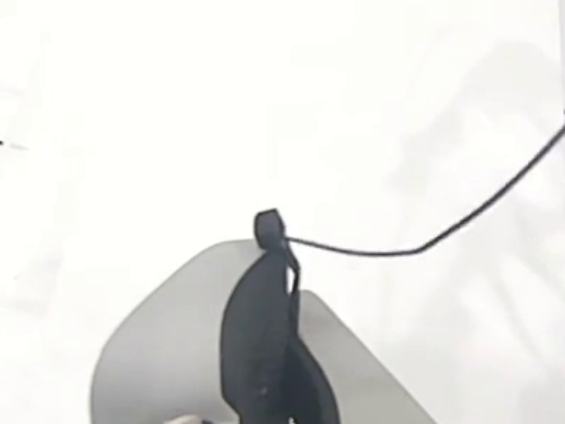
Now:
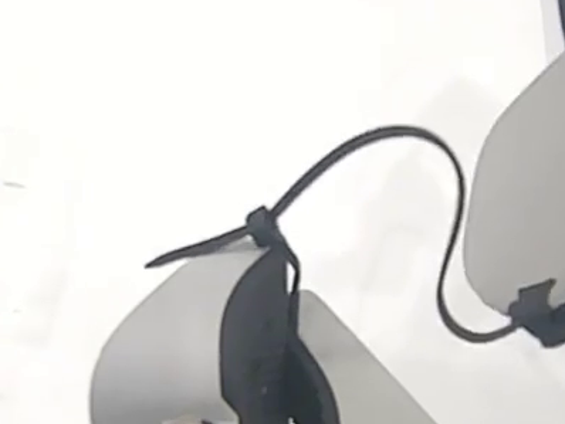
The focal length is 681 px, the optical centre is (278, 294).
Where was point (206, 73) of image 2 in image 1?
[219, 43]
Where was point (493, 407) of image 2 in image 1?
[492, 403]
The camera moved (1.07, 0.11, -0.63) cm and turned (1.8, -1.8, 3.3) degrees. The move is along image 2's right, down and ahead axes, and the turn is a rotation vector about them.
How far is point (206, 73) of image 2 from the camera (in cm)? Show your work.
Match in image 1: (219, 43)
Lens distortion: small
With the camera's turn undone = (219, 43) rotated by (-1.8, 1.8, -3.3) degrees = (227, 71)
Disparity in x = 227 - 206 = 21 px
Pixels from centre = 227 - 278 = -51 px
Depth = (focal length · move right - pixels from centre · move ahead) / disparity = (681 · 1.07 - (-51) · (-0.63)) / 21 = (728.67 - 32.13) / 21 = 696.54 / 21 = 33.2 cm
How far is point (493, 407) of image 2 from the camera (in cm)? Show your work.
Match in image 1: (492, 403)
Lens distortion: small
With the camera's turn undone = (492, 403) rotated by (-1.8, 1.8, -3.3) degrees = (524, 413)
Disparity in x = 524 - 493 = 31 px
Pixels from centre = 524 - 278 = 246 px
Depth = (focal length · move right - pixels from centre · move ahead) / disparity = (681 · 1.07 - 246 · (-0.63)) / 31 = (728.67 - (-154.98)) / 31 = 883.65 / 31 = 28.5 cm
